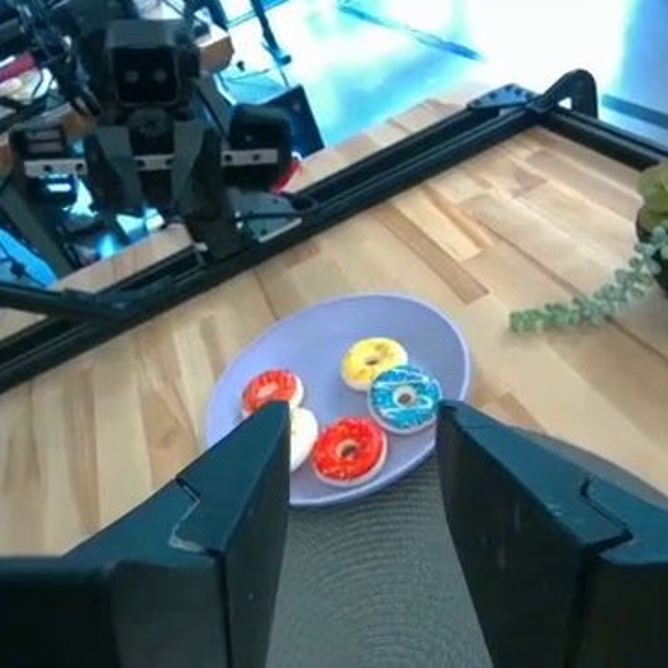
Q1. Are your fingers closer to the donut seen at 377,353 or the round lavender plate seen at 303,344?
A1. the donut

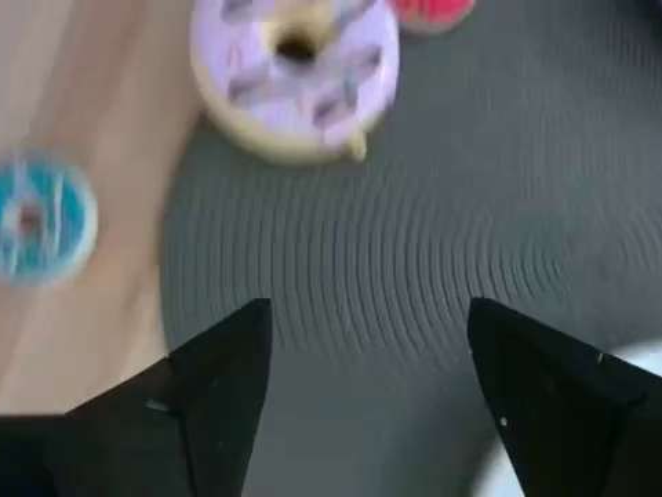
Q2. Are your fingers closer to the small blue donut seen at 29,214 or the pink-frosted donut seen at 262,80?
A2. the pink-frosted donut

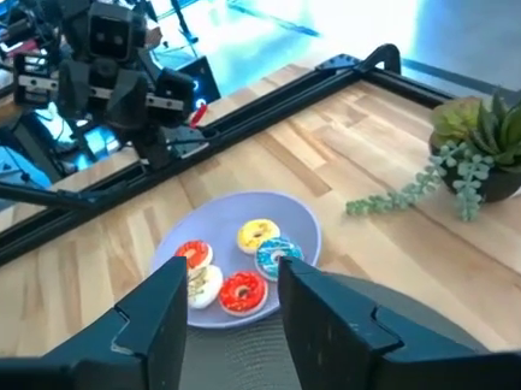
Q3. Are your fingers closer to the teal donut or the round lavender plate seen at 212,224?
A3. the teal donut

